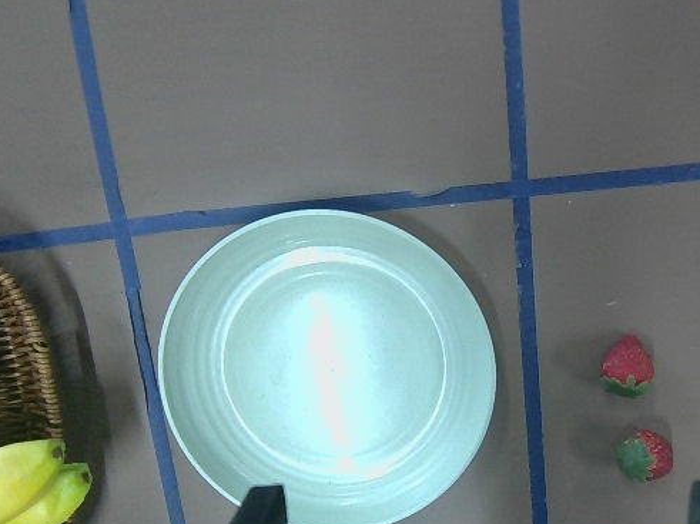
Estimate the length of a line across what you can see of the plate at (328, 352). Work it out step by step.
Actual size ≈ 19.7 cm
Edges: (171, 305), (483, 435)
Apparent size = √((483 - 171)² + (435 - 305)²) = 338 px
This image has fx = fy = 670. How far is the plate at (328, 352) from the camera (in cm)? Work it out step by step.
Distance = focal length × actual size / apparent size = 670 × 19.7 / 338 = 39.1 cm
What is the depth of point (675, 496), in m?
0.43
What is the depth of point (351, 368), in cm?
40.9
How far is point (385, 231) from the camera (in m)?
0.38
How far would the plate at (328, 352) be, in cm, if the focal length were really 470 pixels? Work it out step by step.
Distance = focal length × actual size / apparent size = 470 × 19.7 / 338 = 27.4 cm
